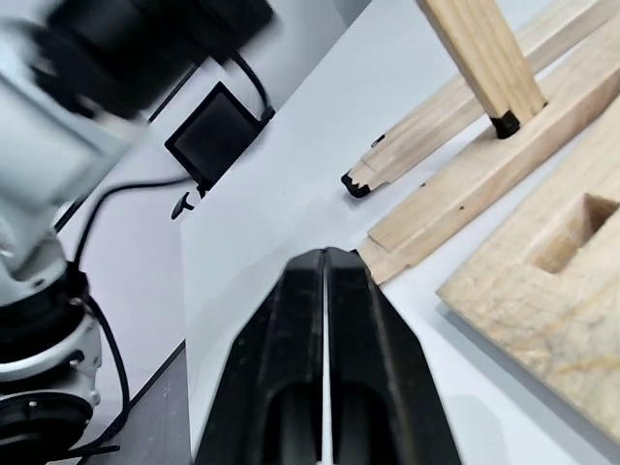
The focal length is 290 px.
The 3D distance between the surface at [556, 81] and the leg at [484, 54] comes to 5.5 centimetres.
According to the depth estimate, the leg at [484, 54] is 14.3 centimetres from the camera.
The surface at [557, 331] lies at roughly 9.9 centimetres from the camera.
